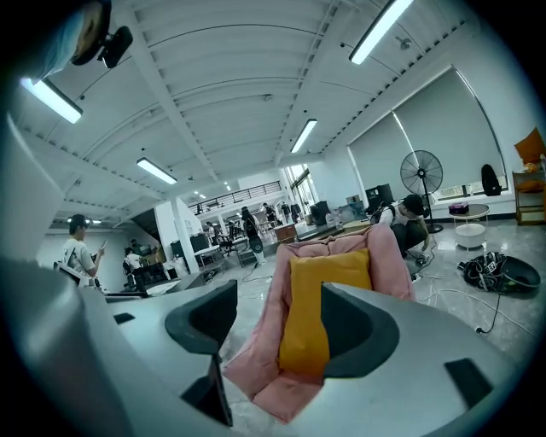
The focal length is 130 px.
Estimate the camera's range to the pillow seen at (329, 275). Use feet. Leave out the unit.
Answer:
1.6
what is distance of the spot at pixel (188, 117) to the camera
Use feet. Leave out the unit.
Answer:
4.7
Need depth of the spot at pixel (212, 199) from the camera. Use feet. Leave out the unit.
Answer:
16.3
